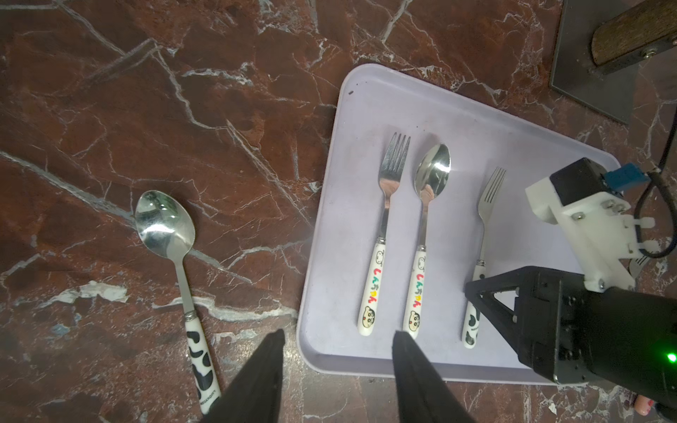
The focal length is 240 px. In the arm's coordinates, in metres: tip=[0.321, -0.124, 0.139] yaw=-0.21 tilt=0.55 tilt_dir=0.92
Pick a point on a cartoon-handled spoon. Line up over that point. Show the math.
Cartoon-handled spoon: at (432, 171)
Going straight down, the gripper lands at: (304, 276)
Gap right in the image ≈ 0.122 m
Gap up in the image ≈ 0.088 m
Image right, in the arm's axes = (cos(yaw), sin(yaw)) = (cos(-0.21), sin(-0.21)) = (0.978, -0.208)
Image up, in the arm's axes = (-sin(yaw), cos(yaw)) = (0.208, 0.978)
Move = gap right × image right + gap up × image up = 0.122 × (0.978, -0.208) + 0.088 × (0.208, 0.978) = (0.138, 0.061) m
New position = tip + move = (0.321, -0.124) + (0.138, 0.061) = (0.459, -0.063) m
Length of the move = √(0.138² + 0.061²) = 0.151 m
Already lined up (within 0.02 m)? 0.151 ≥ 0.02, so no
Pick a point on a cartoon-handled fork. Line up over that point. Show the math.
Cartoon-handled fork: at (390, 184)
Going straight down, the gripper lands at: (304, 276)
Gap right in the image ≈ 0.086 m
Gap up in the image ≈ 0.078 m
Image right, in the arm's axes = (cos(yaw), sin(yaw)) = (cos(-0.21), sin(-0.21)) = (0.978, -0.208)
Image up, in the arm's axes = (-sin(yaw), cos(yaw)) = (0.208, 0.978)
Move = gap right × image right + gap up × image up = 0.086 × (0.978, -0.208) + 0.078 × (0.208, 0.978) = (0.100, 0.058) m
New position = tip + move = (0.321, -0.124) + (0.100, 0.058) = (0.421, -0.066) m
Length of the move = √(0.100² + 0.058²) = 0.116 m
Already lined up (within 0.02 m)? 0.116 ≥ 0.02, so no
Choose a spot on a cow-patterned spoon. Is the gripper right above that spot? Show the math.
Cow-patterned spoon: at (164, 222)
Going straight down, the gripper lands at: (304, 276)
Gap right in the image ≈ -0.103 m
Gap up in the image ≈ 0.046 m
Image right, in the arm's axes = (cos(yaw), sin(yaw)) = (cos(-0.21), sin(-0.21)) = (0.978, -0.208)
Image up, in the arm's axes = (-sin(yaw), cos(yaw)) = (0.208, 0.978)
Move = gap right × image right + gap up × image up = -0.103 × (0.978, -0.208) + 0.046 × (0.208, 0.978) = (-0.091, 0.066) m
New position = tip + move = (0.321, -0.124) + (-0.091, 0.066) = (0.230, -0.058) m
Length of the move = √((-0.091)² + 0.066²) = 0.112 m
Lined up (within 0.02 m)? 0.112 ≥ 0.02, so no
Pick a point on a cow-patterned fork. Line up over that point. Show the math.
Cow-patterned fork: at (491, 191)
Going straight down, the gripper lands at: (304, 276)
Gap right in the image ≈ 0.207 m
Gap up in the image ≈ 0.074 m
Image right, in the arm's axes = (cos(yaw), sin(yaw)) = (cos(-0.21), sin(-0.21)) = (0.978, -0.208)
Image up, in the arm's axes = (-sin(yaw), cos(yaw)) = (0.208, 0.978)
Move = gap right × image right + gap up × image up = 0.207 × (0.978, -0.208) + 0.074 × (0.208, 0.978) = (0.218, 0.029) m
New position = tip + move = (0.321, -0.124) + (0.218, 0.029) = (0.539, -0.095) m
Length of the move = √(0.218² + 0.029²) = 0.220 m
Already lined up (within 0.02 m)? 0.220 ≥ 0.02, so no
